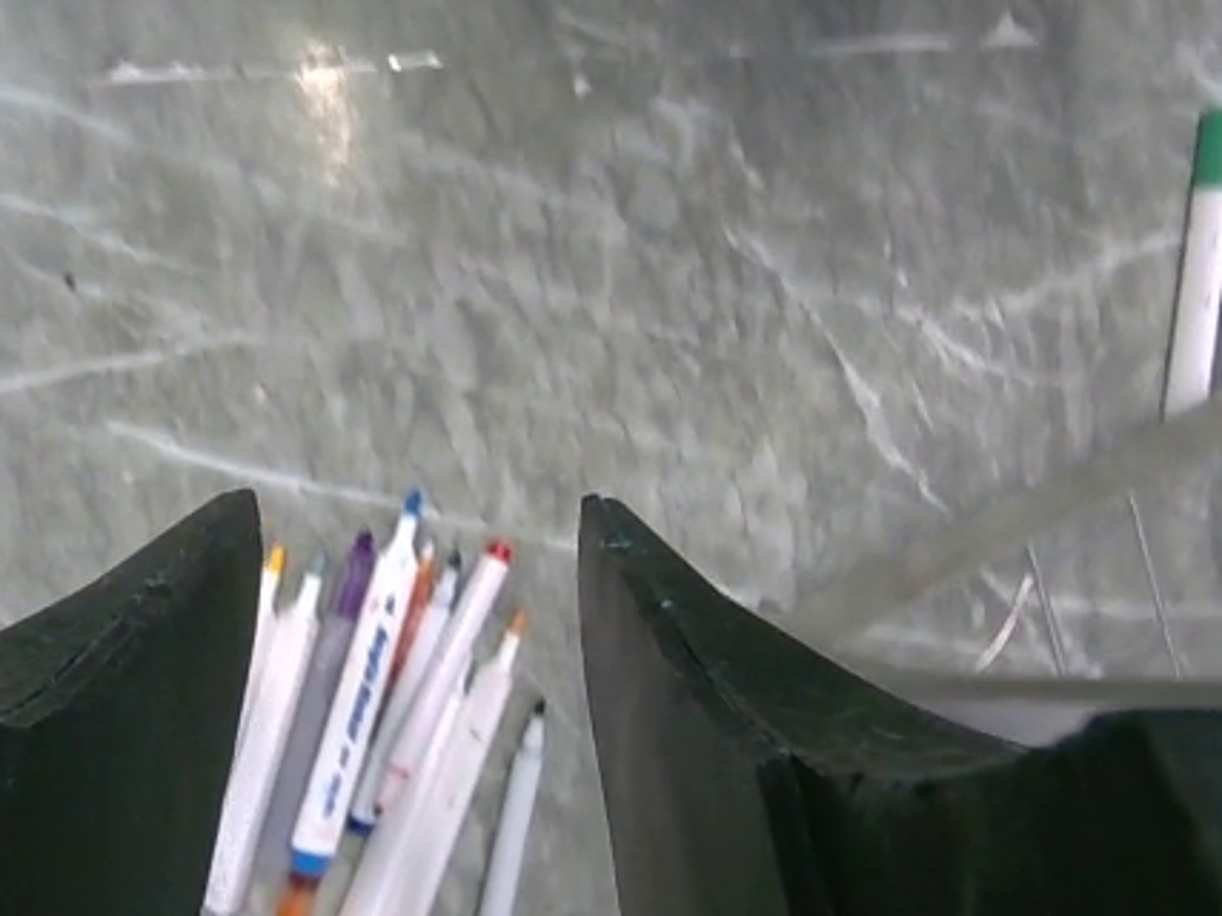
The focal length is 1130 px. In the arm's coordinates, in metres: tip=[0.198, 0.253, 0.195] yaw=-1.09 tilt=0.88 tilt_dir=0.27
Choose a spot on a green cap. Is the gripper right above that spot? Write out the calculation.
Green cap: at (1217, 138)
Going straight down, the gripper lands at: (283, 435)
Gap right in the image ≈ 0.334 m
Gap up in the image ≈ 0.102 m
Image right, in the arm's axes = (cos(yaw), sin(yaw)) = (cos(-1.09), sin(-1.09)) = (0.462, -0.887)
Image up, in the arm's axes = (-sin(yaw), cos(yaw)) = (0.887, 0.462)
Move = gap right × image right + gap up × image up = 0.334 × (0.462, -0.887) + 0.102 × (0.887, 0.462) = (0.245, -0.249) m
Goal = tip + move = (0.198, 0.253) + (0.245, -0.249) = (0.443, 0.004) m
Distance to move = √(0.245² + (-0.249)²) = 0.349 m
Lined up (within 0.02 m)? 0.349 ≥ 0.02, so no
